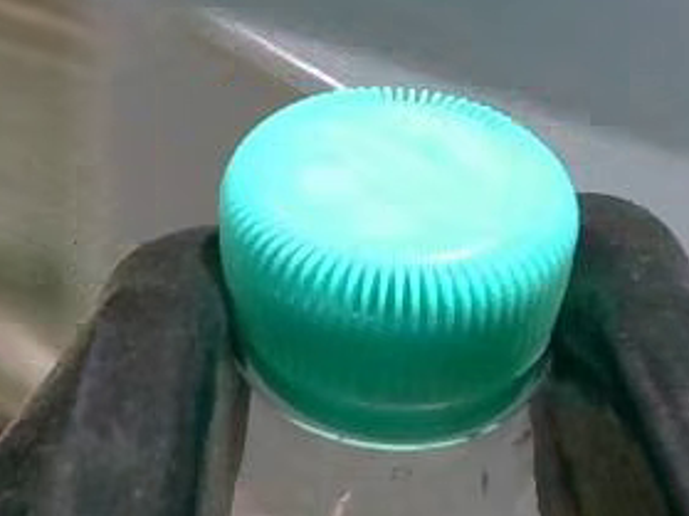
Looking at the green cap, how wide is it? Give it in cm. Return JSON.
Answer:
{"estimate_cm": 2.7}
